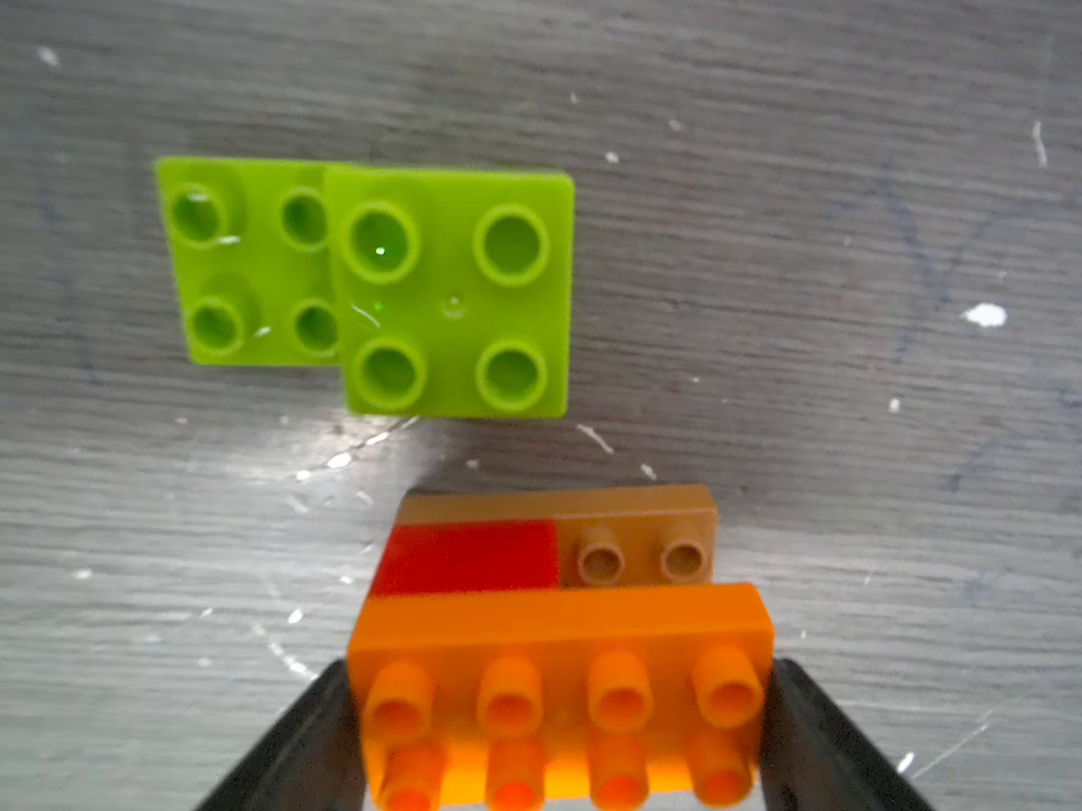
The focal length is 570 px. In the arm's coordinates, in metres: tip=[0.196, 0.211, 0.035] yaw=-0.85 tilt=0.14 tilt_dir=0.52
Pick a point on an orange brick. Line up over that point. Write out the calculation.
Orange brick: pixel (555, 693)
Going straight down, the gripper lands at: (586, 684)
Offset right in the picture ≈ -0.005 m
Offset up in the picture ≈ 0.011 m
Picture right, in the arm's axes = (cos(yaw), sin(yaw)) = (cos(-0.85), sin(-0.85)) = (0.660, -0.751)
Picture up, in the arm's axes = (-sin(yaw), cos(yaw)) = (0.751, 0.660)
Move = offset right · picture right + offset up · picture up = -0.005 · (0.660, -0.751) + 0.011 · (0.751, 0.660) = (0.005, 0.011) m
New position = tip + move = (0.196, 0.211) + (0.005, 0.011) = (0.201, 0.222) m
Distance to move = √(0.005² + 0.011²) = 0.012 m
Lined up before moving (within 0.02 m)? 0.012 < 0.02, so yes
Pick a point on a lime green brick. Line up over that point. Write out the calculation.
Lime green brick: pixel (448, 246)
Going straight down, the gripper lands at: (586, 684)
Offset right in the picture ≈ -0.017 m
Offset up in the picture ≈ 0.068 m
Picture right, in the arm's axes = (cos(yaw), sin(yaw)) = (cos(-0.85), sin(-0.85)) = (0.660, -0.751)
Picture up, in the arm's axes = (-sin(yaw), cos(yaw)) = (0.751, 0.660)
Move = offset right · picture right + offset up · picture up = -0.017 · (0.660, -0.751) + 0.068 · (0.751, 0.660) = (0.040, 0.058) m
New position = tip + move = (0.196, 0.211) + (0.040, 0.058) = (0.236, 0.269) m
Distance to move = √(0.040² + 0.058²) = 0.070 m
Lined up before moving (within 0.02 m)? 0.070 ≥ 0.02, so no
